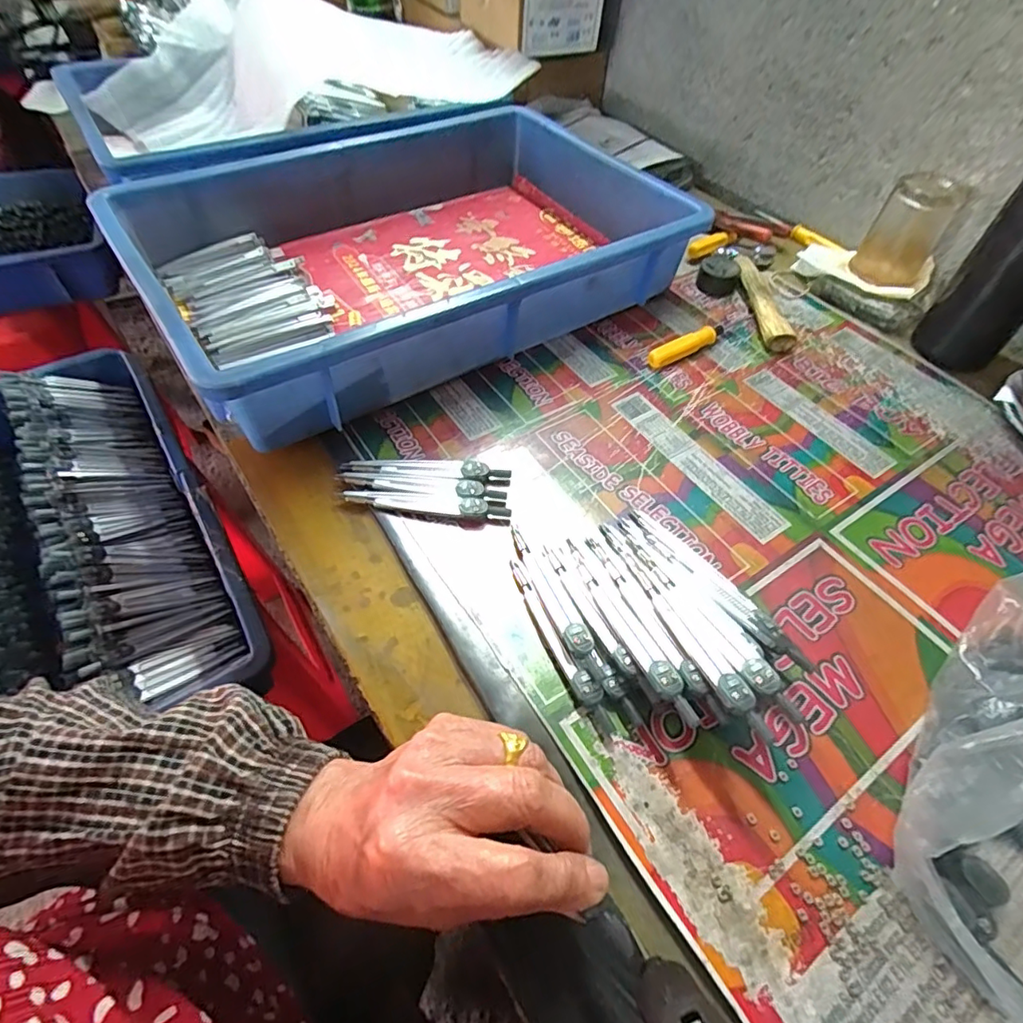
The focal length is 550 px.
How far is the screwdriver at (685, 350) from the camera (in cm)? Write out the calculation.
Opposite edges: (647, 364), (723, 329)
Physical size parallel to the image plane: about 7.2 cm
Size in pixels = sqrt((723 - 647)^2 + (364 - 329)^2) = 84 px
Depth = focal length * physical size / size in pixels = 550 * 7.2 / 84 = 47.1 cm
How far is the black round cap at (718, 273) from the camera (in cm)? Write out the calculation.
Opposite edges: (696, 277), (740, 277)
Physical size parallel to the image plane: about 4.2 cm
Size in pixels = 740 - 696 = 44 px
Depth = focal length * physical size / size in pixels = 550 * 4.2 / 44 = 52.5 cm
